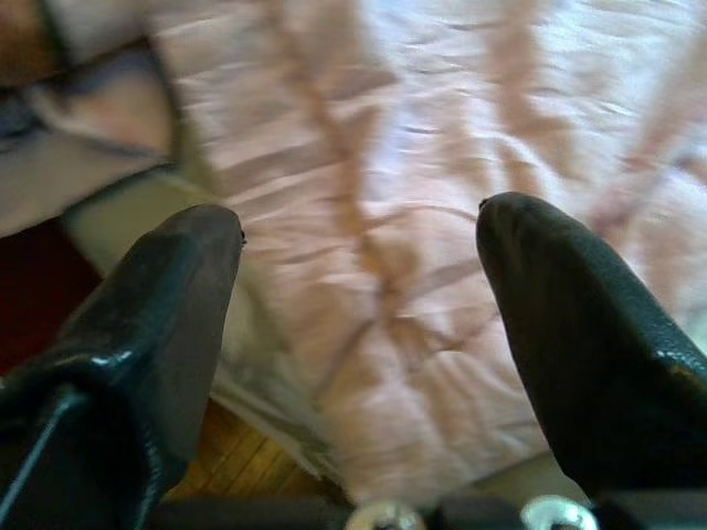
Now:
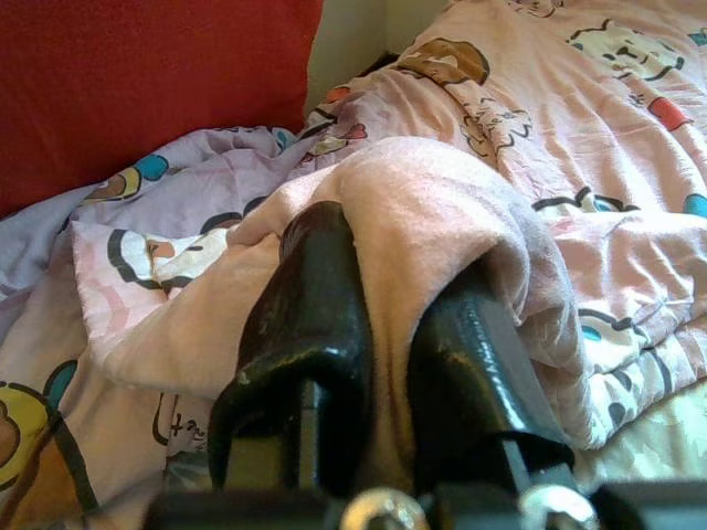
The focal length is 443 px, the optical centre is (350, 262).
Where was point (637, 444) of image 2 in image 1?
out of view
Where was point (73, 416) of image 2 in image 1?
out of view
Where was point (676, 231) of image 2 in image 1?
out of view
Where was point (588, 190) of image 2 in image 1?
out of view
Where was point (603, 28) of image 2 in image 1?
out of view
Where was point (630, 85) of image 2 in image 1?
out of view
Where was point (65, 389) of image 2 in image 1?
out of view
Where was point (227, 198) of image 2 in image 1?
out of view
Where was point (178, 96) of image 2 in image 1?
out of view
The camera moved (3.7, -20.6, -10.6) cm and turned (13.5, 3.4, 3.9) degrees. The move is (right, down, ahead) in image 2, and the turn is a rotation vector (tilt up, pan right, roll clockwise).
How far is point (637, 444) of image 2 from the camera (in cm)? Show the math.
In image 1: out of view, so can't triangulate
Estimated depth: about 36.0 cm
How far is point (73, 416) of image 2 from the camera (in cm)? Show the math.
In image 1: out of view, so can't triangulate
Estimated depth: about 31.0 cm
